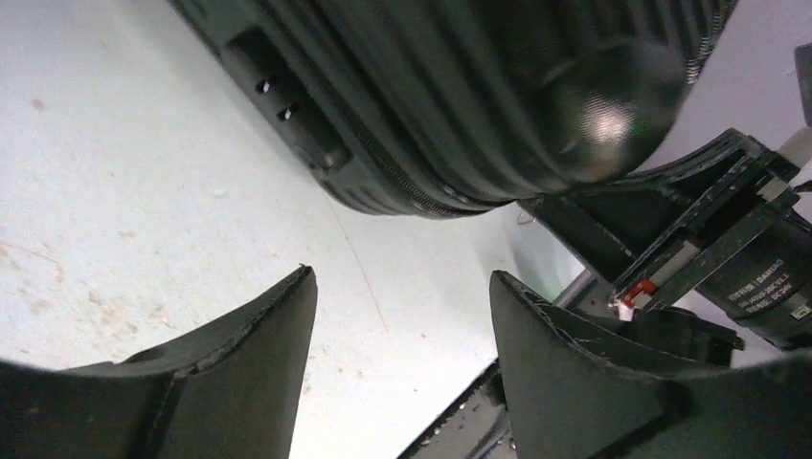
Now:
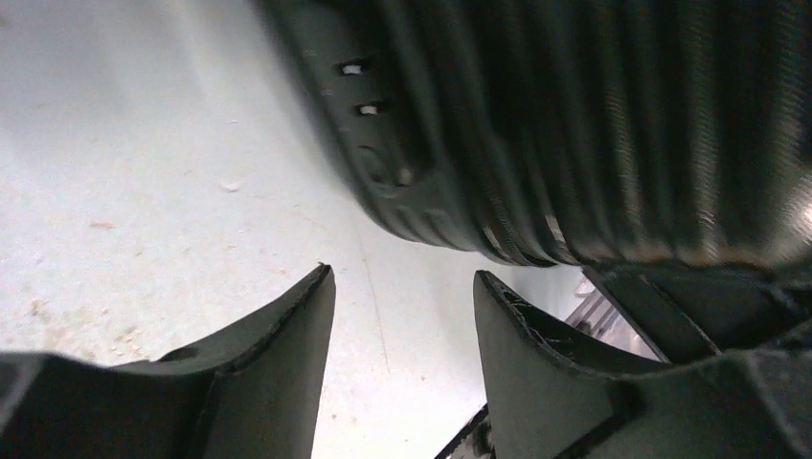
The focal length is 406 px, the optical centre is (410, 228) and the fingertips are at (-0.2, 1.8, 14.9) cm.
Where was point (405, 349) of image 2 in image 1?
[401, 311]
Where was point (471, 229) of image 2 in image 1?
[399, 196]
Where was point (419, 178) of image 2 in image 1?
[346, 160]
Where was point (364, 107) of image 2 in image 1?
[286, 114]
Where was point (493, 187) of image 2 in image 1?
[385, 158]
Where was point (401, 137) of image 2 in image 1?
[313, 131]
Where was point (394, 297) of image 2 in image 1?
[383, 268]
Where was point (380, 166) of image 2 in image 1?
[309, 156]
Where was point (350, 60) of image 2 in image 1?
[260, 80]
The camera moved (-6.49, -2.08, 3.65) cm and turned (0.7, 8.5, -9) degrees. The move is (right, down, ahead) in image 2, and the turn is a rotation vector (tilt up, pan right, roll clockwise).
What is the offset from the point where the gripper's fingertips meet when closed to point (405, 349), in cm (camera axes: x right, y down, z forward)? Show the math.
Match in image 1: (401, 311)
Lens distortion: small
Corrected for the turn = (401, 311) rotated by (-0.7, -8.5, 9) degrees = (327, 310)
Shift in x = 327 - 405 = -78 px
Pixels from centre = 327 - 410 = -83 px
Depth = (focal length * move right - pixels from centre * move ahead) / shift = (406 * (-6.49) - (-83) * 3.65) / (-78) = (-2634.94 - (-302.95)) / (-78) = -2331.99 / (-78) = 29.9 cm
Right of the camera = (x - centre x) * depth / focal length = (405 - 410) * 29.9 / 406 = -0.4 cm
Down from the camera = (y - centre y) * depth / focal length = (349 - 228) * 29.9 / 406 = 8.9 cm
Offset = (right, down, depth) - fingertips = (-0.4, 8.9, 29.9) - (-0.2, 1.8, 14.9) = (-0.2, 7.1, 15.0) cm
If I closed now, would that point be between the fingertips? no
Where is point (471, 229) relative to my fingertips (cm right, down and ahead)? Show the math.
Match in image 1: (399, 196)
Lens distortion: small
Corrected for the turn = (399, 196) rotated by (-0.7, -8.5, 9) degrees = (343, 194)
Shift in x = 343 - 471 = -128 px
Pixels from centre = 343 - 410 = -67 px
Depth = (focal length * move right - pixels from centre * move ahead) / shift = (406 * (-6.49) - (-67) * 3.65) / (-128) = (-2634.94 - (-244.55)) / (-128) = -2390.39 / (-128) = 18.7 cm
Right of the camera = (x - centre x) * depth / focal length = (471 - 410) * 18.7 / 406 = 2.8 cm
Down from the camera = (y - centre y) * depth / focal length = (229 - 228) * 18.7 / 406 = 0.0 cm
Offset = (right, down, depth) - fingertips = (2.8, 0.0, 18.7) - (-0.2, 1.8, 14.9) = (3.0, -1.8, 3.8) cm
If I closed now, would that point be between the fingertips? no
